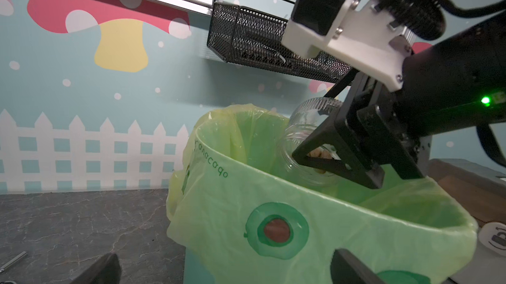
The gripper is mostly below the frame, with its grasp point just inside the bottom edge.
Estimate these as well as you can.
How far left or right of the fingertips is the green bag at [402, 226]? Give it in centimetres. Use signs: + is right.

+9.7

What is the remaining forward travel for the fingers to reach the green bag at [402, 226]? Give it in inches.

0.8

